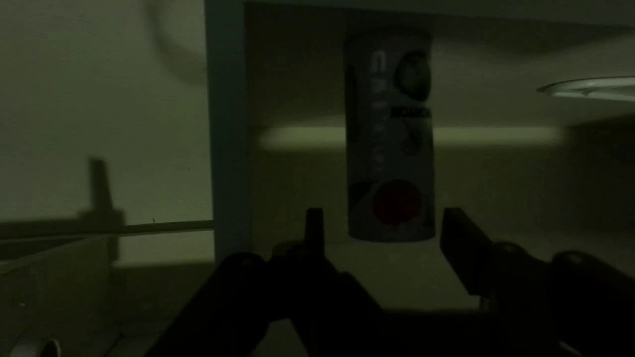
camera-nearest of the dark grey cylindrical can at x=389, y=129 and the surface at x=150, y=338: the dark grey cylindrical can at x=389, y=129
depth reading for the surface at x=94, y=280: 412mm
camera depth of the surface at x=127, y=101: 487mm
depth reading for the surface at x=573, y=260: 115mm
